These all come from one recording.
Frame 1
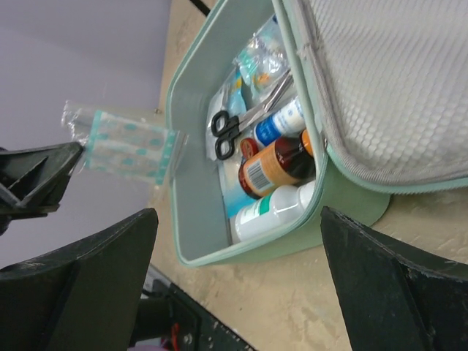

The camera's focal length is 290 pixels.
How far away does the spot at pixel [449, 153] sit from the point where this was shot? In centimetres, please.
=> 11.8 cm
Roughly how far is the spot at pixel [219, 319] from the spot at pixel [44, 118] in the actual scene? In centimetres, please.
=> 56.9 cm
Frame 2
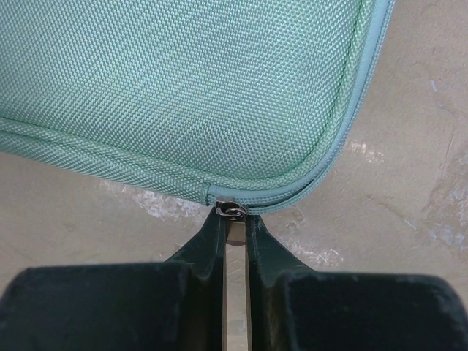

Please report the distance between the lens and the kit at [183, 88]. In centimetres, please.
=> 11.8 cm
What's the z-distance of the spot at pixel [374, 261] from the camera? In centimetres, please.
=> 21.2 cm
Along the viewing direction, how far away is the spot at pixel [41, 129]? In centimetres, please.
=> 12.1 cm
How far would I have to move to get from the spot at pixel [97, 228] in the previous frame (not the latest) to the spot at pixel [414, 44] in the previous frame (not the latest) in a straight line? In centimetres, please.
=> 71.9 cm
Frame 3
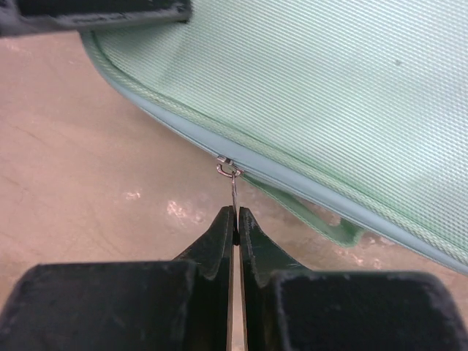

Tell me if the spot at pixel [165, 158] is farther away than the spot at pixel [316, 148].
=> yes
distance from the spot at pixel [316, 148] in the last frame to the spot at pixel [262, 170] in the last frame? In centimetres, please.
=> 2.4 cm
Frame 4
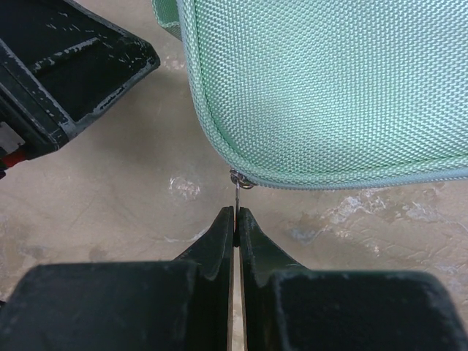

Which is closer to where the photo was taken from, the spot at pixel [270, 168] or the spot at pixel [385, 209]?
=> the spot at pixel [270, 168]
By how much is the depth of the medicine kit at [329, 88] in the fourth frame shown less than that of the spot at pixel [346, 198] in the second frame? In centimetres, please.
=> 9.7 cm
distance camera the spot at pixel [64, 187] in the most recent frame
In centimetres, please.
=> 22.5 cm
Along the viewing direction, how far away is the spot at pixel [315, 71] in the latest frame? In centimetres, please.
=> 10.7 cm
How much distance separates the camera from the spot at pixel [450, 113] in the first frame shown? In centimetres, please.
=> 12.0 cm
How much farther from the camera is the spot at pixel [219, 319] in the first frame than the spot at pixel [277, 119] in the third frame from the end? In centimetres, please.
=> 27.1 cm
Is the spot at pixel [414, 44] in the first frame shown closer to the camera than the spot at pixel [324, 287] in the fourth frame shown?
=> no
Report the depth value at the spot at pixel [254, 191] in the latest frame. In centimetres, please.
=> 20.9 cm
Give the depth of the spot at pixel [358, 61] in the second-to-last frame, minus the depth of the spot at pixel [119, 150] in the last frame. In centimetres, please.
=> -10.2 cm
